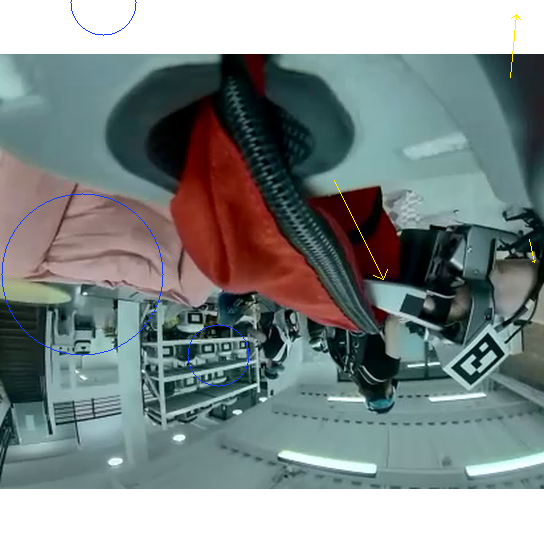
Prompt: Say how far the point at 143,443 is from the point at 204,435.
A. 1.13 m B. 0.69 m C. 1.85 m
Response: A. 1.13 m

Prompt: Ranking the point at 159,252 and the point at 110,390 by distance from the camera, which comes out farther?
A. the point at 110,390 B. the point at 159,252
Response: A. the point at 110,390

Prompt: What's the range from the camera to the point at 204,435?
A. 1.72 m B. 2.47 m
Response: B. 2.47 m

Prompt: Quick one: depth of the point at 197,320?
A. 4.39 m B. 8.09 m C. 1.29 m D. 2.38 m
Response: D. 2.38 m

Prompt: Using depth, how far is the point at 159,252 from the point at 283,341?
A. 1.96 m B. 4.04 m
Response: A. 1.96 m

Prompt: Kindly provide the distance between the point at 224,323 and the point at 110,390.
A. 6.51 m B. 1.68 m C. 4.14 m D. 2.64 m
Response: A. 6.51 m

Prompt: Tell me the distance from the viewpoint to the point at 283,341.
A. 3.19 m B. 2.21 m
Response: B. 2.21 m

